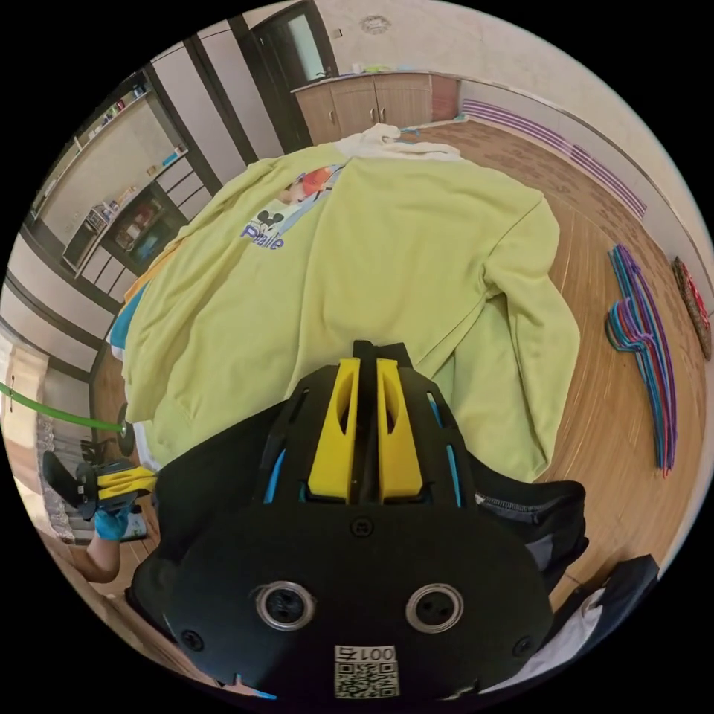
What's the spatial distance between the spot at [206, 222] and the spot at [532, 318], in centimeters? ~58.7 cm
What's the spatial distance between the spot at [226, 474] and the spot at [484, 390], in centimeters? ~25.9 cm
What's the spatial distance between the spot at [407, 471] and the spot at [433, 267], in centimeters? ~17.6 cm
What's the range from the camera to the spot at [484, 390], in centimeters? ~16.8 cm
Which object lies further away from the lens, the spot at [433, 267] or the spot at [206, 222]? the spot at [206, 222]
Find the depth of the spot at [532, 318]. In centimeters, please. ~14.1 cm
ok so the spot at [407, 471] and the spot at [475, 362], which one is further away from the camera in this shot the spot at [475, 362]
